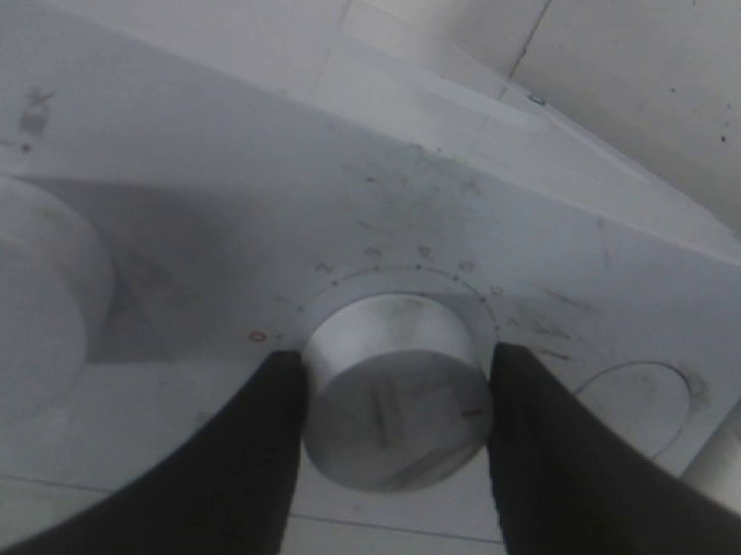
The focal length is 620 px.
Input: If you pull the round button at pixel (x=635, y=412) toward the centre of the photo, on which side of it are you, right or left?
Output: left
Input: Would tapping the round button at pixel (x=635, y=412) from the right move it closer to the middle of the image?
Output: yes
